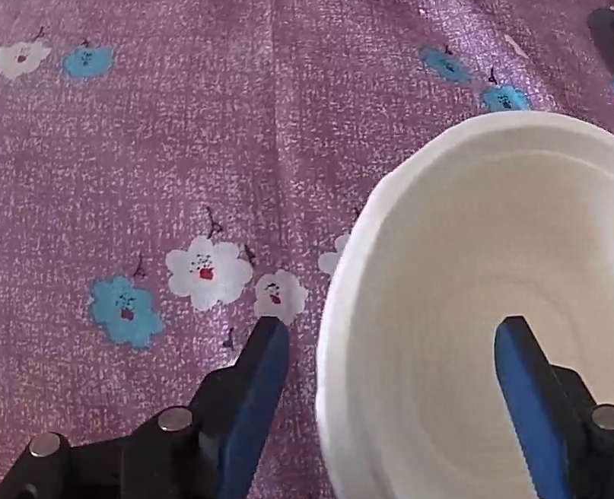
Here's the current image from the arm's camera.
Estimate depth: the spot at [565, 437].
Maybe 6.8 cm.
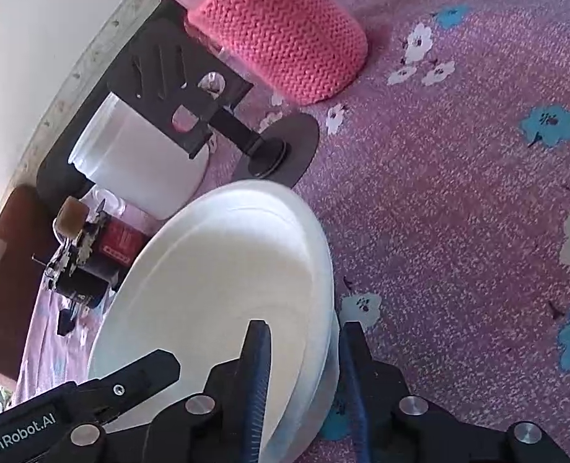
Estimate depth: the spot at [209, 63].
Maybe 21.9 cm.
